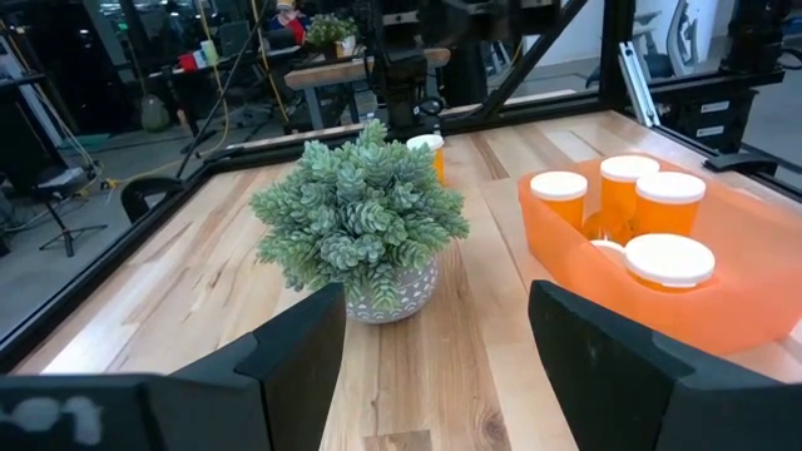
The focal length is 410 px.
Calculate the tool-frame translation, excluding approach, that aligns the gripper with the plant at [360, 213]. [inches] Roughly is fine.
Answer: left by 2 inches and down by 1 inch
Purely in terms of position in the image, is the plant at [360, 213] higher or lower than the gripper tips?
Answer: higher
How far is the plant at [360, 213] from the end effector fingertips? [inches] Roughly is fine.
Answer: 6 inches
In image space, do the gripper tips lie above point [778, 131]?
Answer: no
